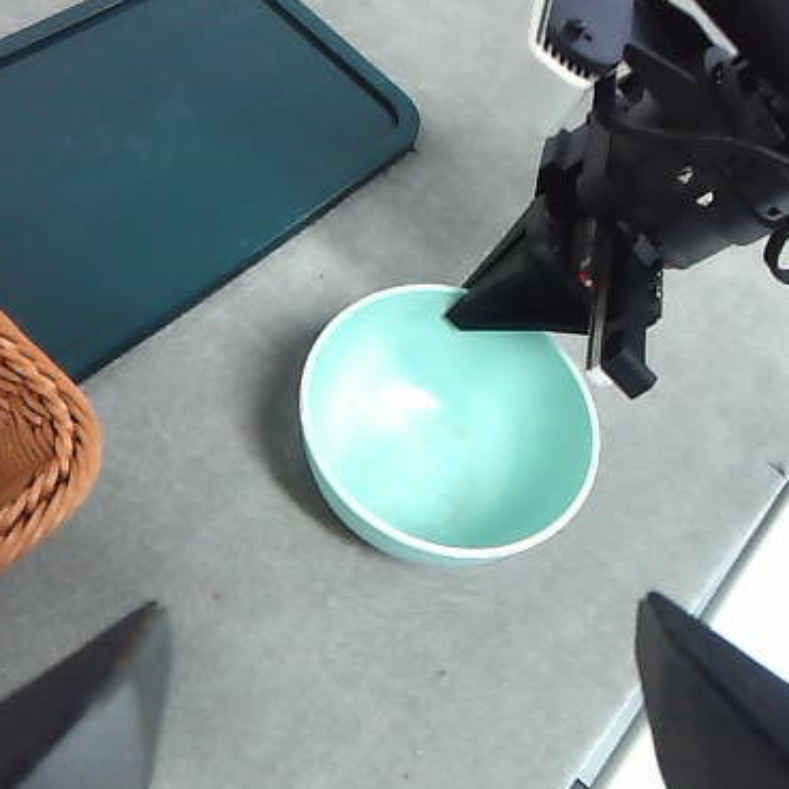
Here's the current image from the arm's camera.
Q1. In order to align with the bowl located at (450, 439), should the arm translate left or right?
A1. right

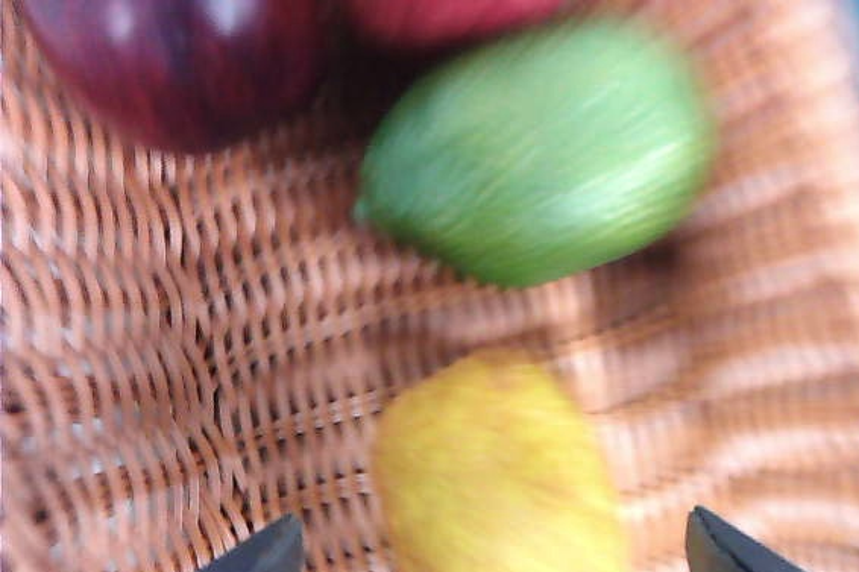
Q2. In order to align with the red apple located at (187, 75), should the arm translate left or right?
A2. left

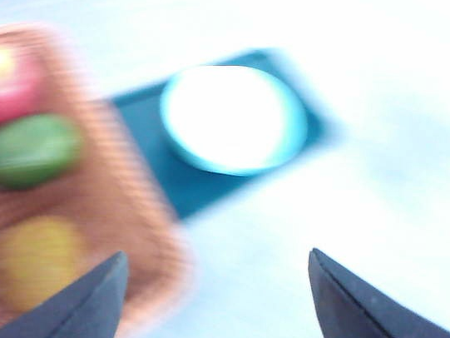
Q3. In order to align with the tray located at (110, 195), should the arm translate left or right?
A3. left

